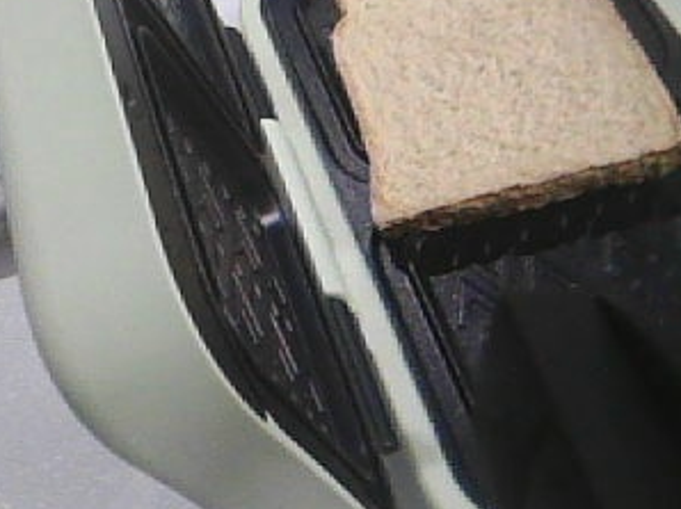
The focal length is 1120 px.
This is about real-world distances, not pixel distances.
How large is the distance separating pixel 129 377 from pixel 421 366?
7.53 inches

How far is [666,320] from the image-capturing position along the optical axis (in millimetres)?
377

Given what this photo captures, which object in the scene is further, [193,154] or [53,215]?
[193,154]

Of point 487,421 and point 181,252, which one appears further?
point 181,252

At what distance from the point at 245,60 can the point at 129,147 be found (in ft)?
0.766

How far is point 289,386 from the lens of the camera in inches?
10.19

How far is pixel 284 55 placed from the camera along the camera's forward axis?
1.458ft

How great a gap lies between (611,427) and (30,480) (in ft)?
1.251

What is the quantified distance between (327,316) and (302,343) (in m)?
0.048

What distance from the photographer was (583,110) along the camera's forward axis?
39.5cm

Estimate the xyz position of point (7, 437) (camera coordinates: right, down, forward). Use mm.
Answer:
(-133, 73, 451)

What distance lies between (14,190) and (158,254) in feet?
0.122

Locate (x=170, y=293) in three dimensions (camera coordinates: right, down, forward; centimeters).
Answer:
(-3.0, 0.7, 19.7)

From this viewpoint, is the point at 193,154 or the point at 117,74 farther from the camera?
the point at 193,154

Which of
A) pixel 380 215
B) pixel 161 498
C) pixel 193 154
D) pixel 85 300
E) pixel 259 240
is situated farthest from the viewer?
pixel 161 498

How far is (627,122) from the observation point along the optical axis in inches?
15.31

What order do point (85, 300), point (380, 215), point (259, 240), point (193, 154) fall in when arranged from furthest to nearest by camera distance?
point (380, 215) > point (259, 240) > point (193, 154) > point (85, 300)

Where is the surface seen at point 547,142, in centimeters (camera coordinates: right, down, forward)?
(7.0, -3.9, 39.1)

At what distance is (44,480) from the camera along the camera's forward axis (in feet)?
1.445

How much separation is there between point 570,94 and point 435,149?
5.0cm

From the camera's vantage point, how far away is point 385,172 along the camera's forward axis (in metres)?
0.396

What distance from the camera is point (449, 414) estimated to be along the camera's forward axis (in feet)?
1.220

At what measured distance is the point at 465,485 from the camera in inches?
14.10
